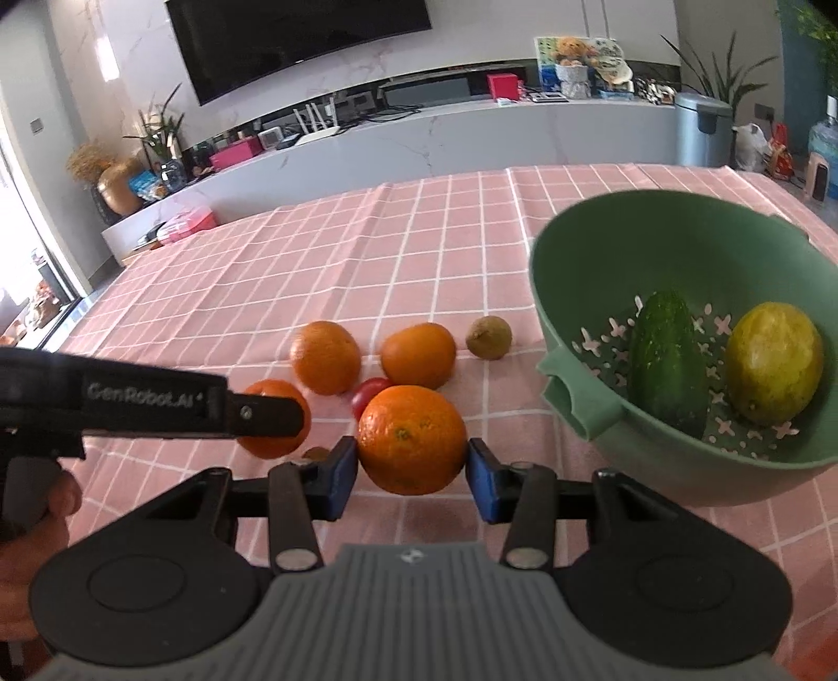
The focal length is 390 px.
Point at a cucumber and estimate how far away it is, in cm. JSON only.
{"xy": [668, 372], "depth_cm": 12.5}
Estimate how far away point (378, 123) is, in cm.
144.6
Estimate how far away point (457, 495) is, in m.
0.180
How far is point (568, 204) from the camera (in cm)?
37.0
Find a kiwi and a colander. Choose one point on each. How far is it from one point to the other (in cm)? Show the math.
Kiwi: pixel (490, 334), depth ≈ 22.5 cm
Colander: pixel (615, 249), depth ≈ 21.4 cm
Gap in the image plane ≈ 9.6 cm
Depth gap = 22.5 - 21.4 = 1.1 cm
Distance = √(gap in the image plane² + depth gap²) = √(9.6² + 1.1²) = 9.7 cm
